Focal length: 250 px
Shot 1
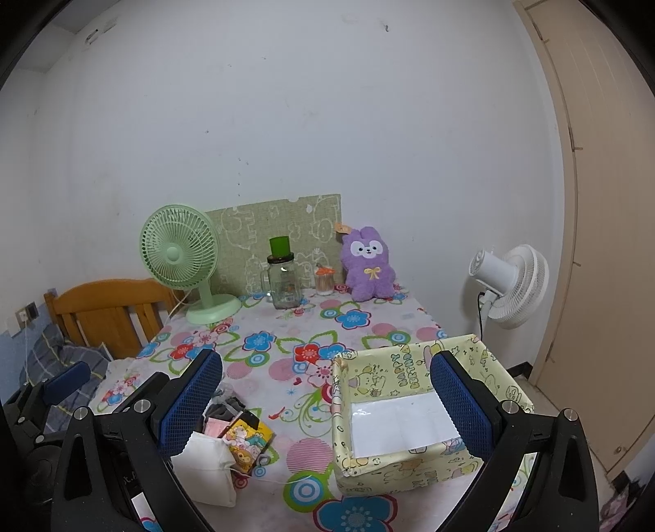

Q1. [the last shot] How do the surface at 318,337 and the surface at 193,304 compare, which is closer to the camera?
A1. the surface at 318,337

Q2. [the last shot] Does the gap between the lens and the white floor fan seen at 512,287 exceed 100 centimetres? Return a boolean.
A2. false

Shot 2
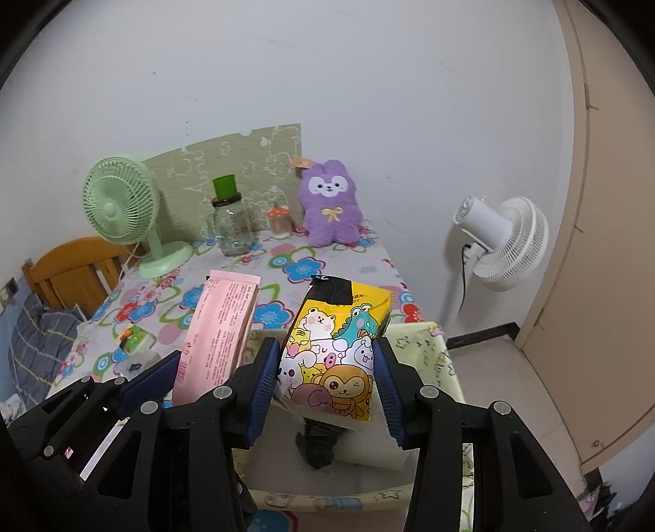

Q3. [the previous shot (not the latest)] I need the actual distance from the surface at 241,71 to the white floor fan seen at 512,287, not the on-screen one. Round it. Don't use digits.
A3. one hundred nine centimetres

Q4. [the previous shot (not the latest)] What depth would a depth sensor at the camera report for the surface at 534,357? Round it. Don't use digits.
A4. one hundred three centimetres

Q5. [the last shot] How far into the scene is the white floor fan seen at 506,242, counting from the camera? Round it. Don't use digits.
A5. fifty-four centimetres

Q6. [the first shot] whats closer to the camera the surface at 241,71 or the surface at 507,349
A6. the surface at 241,71

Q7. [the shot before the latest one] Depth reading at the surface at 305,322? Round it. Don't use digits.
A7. fifty-nine centimetres

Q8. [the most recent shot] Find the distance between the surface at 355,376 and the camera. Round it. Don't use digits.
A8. ten centimetres

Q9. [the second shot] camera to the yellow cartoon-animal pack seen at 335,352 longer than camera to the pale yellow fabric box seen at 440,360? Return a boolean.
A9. false

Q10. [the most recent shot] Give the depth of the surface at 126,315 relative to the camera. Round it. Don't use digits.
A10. forty-two centimetres

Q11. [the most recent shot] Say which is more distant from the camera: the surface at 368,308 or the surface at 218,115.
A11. the surface at 218,115

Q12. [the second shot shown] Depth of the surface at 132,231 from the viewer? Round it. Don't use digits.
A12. forty-three centimetres

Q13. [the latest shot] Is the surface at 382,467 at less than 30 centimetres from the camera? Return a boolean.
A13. true

